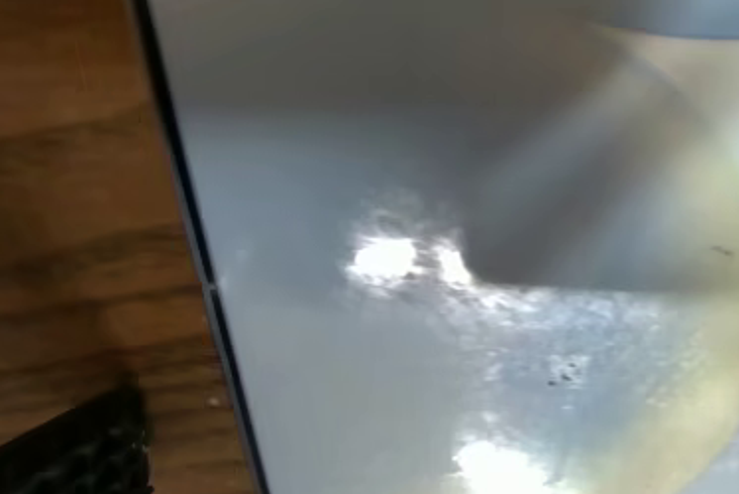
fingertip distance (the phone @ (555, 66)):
56 millimeters
